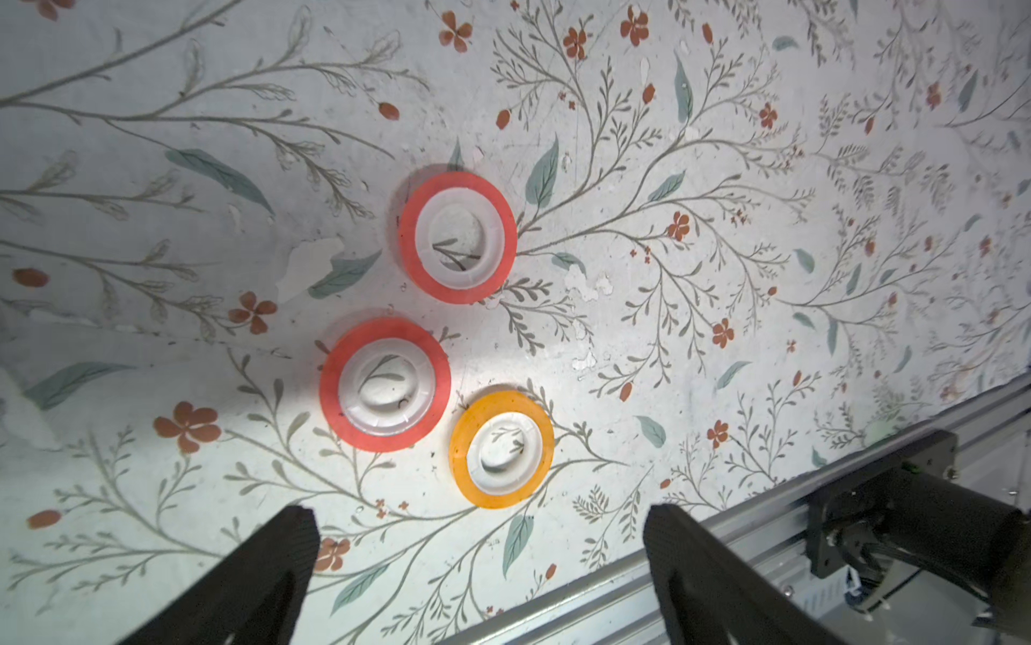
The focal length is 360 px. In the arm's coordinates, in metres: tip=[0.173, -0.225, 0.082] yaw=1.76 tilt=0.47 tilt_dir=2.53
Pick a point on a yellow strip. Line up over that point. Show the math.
Yellow strip: at (495, 404)
Where the gripper would land: (437, 419)
Error right in the picture ≈ 0.030 m
Error up in the picture ≈ 0.000 m
Picture right, in the arm's axes = (cos(yaw), sin(yaw)) = (cos(1.76), sin(1.76)) = (-0.188, 0.982)
Picture up, in the arm's axes = (-sin(yaw), cos(yaw)) = (-0.982, -0.188)
Move = error right · picture right + error up · picture up = 0.030 · (-0.188, 0.982) + 0.000 · (-0.982, -0.188) = (-0.006, 0.029) m
New position = tip + move = (0.173, -0.225) + (-0.006, 0.029) = (0.167, -0.196) m
Length of the move = √((-0.006)² + 0.029²) = 0.030 m
Lined up before the move (within 0.02 m)? 0.030 ≥ 0.02, so no
